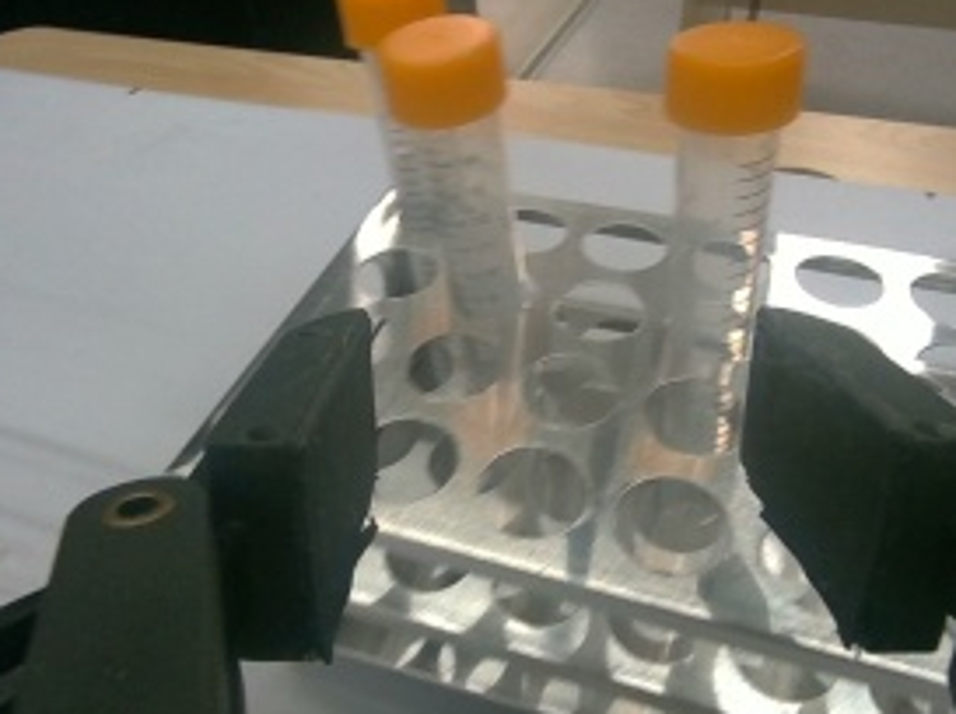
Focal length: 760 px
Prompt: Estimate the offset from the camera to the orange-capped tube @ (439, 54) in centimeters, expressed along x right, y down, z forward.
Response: (-1.1, -5.1, 12.1)

